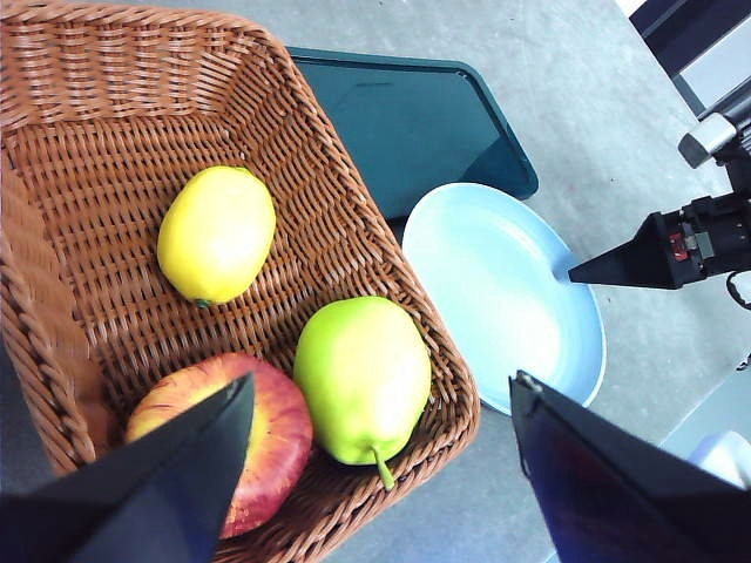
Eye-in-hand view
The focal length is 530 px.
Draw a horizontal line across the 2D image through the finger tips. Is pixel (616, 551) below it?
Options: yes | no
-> yes
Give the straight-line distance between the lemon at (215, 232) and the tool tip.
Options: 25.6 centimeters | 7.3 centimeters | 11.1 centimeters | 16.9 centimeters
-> 16.9 centimeters
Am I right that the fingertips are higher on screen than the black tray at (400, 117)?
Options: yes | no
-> no
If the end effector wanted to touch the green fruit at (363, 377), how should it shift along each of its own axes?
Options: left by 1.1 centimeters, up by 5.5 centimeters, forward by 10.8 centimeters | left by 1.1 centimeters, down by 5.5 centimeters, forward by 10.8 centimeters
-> left by 1.1 centimeters, down by 5.5 centimeters, forward by 10.8 centimeters
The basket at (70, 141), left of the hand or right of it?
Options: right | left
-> left
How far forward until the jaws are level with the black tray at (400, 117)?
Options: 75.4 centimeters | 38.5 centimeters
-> 38.5 centimeters
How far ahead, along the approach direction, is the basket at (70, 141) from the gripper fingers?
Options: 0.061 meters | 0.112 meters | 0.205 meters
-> 0.205 meters
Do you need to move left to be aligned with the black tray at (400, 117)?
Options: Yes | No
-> No
